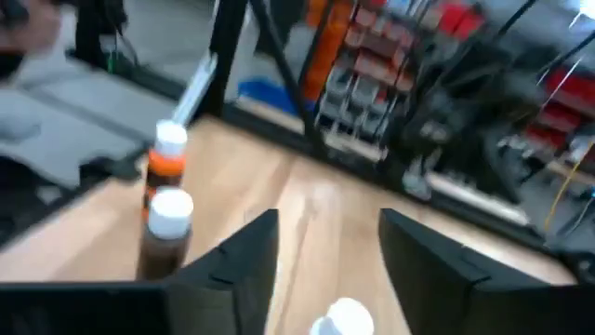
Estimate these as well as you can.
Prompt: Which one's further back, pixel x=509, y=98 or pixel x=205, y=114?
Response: Pixel x=205, y=114

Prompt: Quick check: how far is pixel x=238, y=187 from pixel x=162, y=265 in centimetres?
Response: 20.2 centimeters

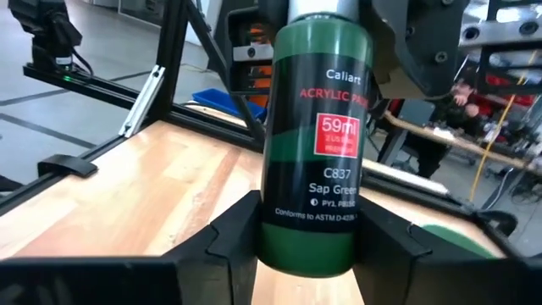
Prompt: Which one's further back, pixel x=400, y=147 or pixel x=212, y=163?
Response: Pixel x=400, y=147

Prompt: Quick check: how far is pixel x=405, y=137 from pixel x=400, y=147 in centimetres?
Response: 9.1 centimeters

